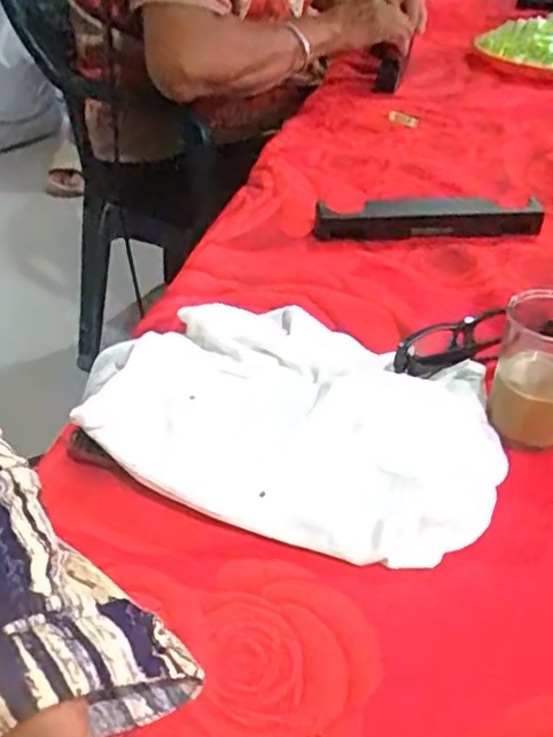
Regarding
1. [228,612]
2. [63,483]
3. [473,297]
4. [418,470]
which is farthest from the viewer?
[473,297]

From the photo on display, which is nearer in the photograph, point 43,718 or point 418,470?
point 43,718

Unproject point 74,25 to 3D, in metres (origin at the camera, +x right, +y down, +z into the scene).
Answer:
(-0.259, -0.437, 0.983)

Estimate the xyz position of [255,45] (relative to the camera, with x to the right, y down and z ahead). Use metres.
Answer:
(-0.022, -0.350, 0.824)

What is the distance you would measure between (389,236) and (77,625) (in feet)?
1.48

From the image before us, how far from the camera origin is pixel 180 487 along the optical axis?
0.36m

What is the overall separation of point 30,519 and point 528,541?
0.24 metres

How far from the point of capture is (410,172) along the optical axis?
765mm

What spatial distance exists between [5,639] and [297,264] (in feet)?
1.33

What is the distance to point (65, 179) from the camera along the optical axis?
183.2 centimetres

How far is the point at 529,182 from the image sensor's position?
2.322 feet

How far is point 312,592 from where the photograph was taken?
1.093 ft

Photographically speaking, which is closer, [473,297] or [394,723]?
[394,723]

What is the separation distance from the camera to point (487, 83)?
940mm

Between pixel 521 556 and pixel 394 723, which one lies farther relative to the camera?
pixel 521 556

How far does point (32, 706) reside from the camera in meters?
0.23

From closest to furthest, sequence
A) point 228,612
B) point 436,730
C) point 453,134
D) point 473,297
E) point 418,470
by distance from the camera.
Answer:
point 436,730
point 228,612
point 418,470
point 473,297
point 453,134

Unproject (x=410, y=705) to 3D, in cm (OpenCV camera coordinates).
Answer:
(5.5, 14.0, 28.7)

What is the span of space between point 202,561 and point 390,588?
0.09m

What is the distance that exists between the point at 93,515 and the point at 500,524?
21.2 cm

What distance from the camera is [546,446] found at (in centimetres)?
40.5

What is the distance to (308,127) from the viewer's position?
0.84 m
